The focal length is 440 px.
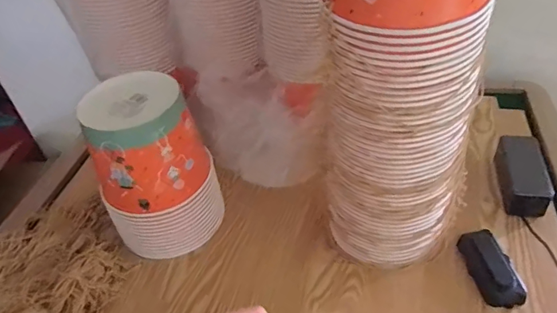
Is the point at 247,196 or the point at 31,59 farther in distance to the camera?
the point at 31,59

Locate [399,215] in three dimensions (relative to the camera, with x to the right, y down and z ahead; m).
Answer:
(0.146, 0.071, 0.533)

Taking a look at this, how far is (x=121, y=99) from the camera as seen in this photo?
57.0 centimetres

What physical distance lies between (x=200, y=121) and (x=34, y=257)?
325 mm

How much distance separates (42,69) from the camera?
1.690 metres

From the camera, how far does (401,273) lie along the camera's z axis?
59.1cm

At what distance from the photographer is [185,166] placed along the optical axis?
0.584m

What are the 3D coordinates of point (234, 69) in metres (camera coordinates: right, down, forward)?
(-0.075, -0.148, 0.756)

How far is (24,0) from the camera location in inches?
56.27

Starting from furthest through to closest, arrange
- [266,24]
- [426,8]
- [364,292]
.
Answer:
1. [266,24]
2. [364,292]
3. [426,8]

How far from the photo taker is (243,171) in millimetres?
713

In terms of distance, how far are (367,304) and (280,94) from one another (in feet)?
1.164

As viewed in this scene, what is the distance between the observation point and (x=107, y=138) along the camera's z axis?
20.63 inches

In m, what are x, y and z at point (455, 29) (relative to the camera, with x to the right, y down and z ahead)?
(0.154, -0.110, 0.385)

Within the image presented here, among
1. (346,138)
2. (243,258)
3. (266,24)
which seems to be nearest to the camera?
(346,138)

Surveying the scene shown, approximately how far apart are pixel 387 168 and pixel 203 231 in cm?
31.9

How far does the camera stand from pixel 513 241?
2.024 ft

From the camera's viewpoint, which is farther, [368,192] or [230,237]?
[230,237]

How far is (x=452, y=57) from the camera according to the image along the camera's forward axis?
0.402 metres

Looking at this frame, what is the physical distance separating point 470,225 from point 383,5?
1.289 feet

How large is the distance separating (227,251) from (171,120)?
0.727 ft

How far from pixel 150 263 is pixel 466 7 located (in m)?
0.525

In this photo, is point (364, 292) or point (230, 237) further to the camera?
point (230, 237)
